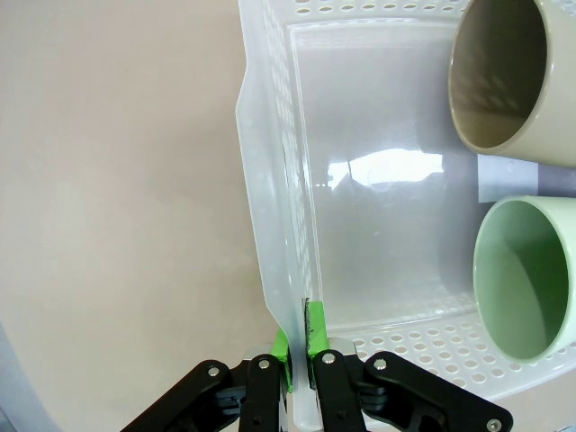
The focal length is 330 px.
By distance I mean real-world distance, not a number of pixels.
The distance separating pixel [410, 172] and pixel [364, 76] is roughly 6.3 centimetres.
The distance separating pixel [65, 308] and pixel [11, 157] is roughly 15.1 centimetres.
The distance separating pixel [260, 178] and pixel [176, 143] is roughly 11.5 centimetres.
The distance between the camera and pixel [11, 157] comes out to 22.0 centimetres.
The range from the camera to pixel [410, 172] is 18.4 centimetres.
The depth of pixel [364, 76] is 17.3 centimetres.
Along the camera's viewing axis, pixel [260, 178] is 10.8 centimetres out.
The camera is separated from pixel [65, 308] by 24.9 centimetres.
